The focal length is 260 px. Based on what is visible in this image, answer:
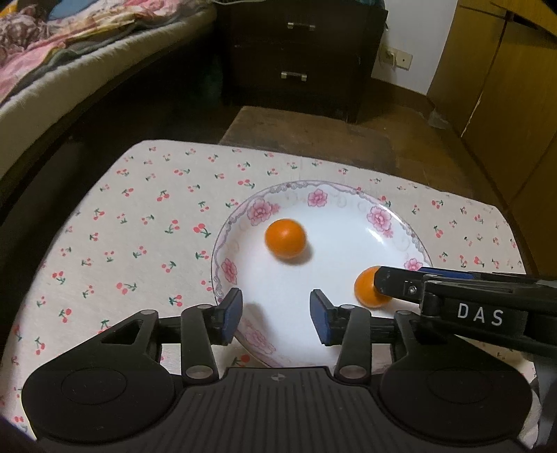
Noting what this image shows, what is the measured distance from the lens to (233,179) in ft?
0.958

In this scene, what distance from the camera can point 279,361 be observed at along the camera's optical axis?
0.499 ft

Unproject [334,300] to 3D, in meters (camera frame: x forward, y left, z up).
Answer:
(0.209, -0.047, -0.054)

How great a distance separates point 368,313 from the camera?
0.324 feet

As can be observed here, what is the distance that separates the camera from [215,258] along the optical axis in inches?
7.37

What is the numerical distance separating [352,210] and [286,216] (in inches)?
2.66

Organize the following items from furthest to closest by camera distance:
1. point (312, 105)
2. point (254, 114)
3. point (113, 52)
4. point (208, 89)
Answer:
1. point (312, 105)
2. point (208, 89)
3. point (254, 114)
4. point (113, 52)

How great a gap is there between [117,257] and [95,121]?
23.5cm

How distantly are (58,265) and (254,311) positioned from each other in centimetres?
20.5

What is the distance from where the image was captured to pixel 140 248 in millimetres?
222

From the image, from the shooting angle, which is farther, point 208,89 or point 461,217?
point 208,89

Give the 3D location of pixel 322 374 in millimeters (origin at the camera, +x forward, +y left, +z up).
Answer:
(61, -12, -36)

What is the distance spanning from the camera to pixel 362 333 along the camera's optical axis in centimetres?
8.2

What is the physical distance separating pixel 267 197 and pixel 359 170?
0.146 metres

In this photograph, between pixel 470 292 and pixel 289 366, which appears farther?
pixel 289 366

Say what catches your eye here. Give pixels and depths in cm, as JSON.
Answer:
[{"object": "cherry-print cloth", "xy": [139, 237], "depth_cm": 22.9}]

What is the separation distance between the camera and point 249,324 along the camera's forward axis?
0.567ft

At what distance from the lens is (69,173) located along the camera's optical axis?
0.252 metres
